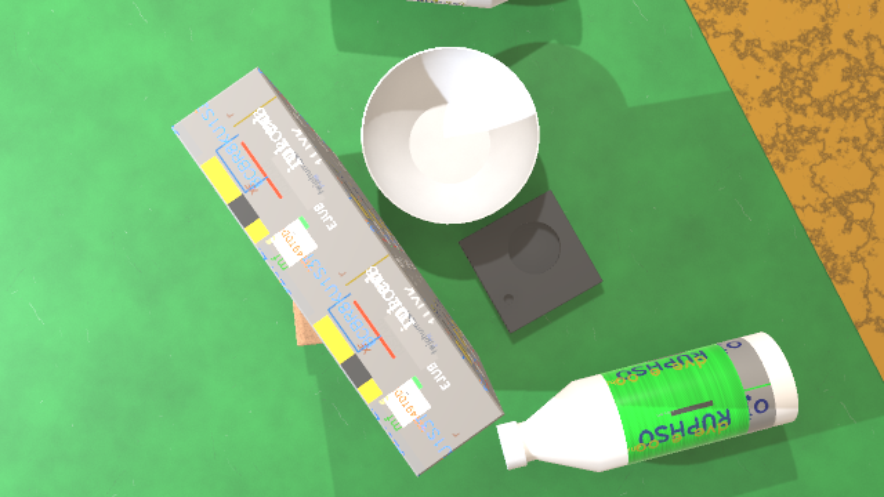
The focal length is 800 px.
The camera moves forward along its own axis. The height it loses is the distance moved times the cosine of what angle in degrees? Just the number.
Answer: 2
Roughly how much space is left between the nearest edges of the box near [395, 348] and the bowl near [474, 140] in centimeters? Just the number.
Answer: 1
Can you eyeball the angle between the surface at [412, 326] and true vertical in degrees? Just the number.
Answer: 90
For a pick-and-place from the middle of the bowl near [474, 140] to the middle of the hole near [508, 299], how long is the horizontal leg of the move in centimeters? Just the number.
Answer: 12
